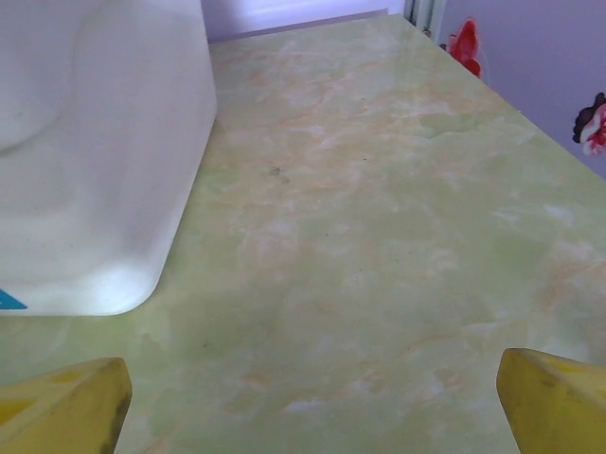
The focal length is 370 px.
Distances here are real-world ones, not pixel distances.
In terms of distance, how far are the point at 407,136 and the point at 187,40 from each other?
15.4 centimetres

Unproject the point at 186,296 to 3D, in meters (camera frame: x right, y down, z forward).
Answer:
(-0.059, 0.034, 0.182)

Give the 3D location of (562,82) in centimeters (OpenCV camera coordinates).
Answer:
(21.2, -12.0, 30.0)

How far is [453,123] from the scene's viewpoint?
268mm

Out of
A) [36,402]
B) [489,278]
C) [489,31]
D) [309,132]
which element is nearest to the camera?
[36,402]

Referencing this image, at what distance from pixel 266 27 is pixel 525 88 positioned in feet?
0.893

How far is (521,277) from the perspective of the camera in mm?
180

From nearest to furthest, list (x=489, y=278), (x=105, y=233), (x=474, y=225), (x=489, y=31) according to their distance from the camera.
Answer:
(x=105, y=233)
(x=489, y=278)
(x=474, y=225)
(x=489, y=31)

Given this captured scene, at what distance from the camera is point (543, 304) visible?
0.170m

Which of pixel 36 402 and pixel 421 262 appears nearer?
pixel 36 402

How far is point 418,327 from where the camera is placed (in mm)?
166

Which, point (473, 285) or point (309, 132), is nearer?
point (473, 285)

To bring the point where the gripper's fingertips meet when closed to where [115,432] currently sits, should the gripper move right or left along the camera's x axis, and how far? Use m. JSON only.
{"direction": "left", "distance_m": 0.048}

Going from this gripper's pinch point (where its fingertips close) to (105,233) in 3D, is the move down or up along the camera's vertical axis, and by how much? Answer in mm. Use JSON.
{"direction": "up", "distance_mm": 34}

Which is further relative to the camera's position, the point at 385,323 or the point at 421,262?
the point at 421,262

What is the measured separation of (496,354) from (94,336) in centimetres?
18.0

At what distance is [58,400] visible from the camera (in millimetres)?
70

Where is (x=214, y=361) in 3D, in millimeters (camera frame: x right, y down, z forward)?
(-40, 58, 160)

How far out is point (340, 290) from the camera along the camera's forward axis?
0.180m

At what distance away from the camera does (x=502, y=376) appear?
3.62 inches

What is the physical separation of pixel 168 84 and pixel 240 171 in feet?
0.249

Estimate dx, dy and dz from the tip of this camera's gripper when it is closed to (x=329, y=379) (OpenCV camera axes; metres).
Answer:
(0.008, 0.027, 0.060)

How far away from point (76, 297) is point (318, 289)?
0.105 m

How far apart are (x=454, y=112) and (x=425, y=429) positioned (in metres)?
0.225

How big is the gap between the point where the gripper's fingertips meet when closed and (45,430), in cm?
5.6

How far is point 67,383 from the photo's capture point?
0.076 meters

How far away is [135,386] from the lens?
0.154 metres
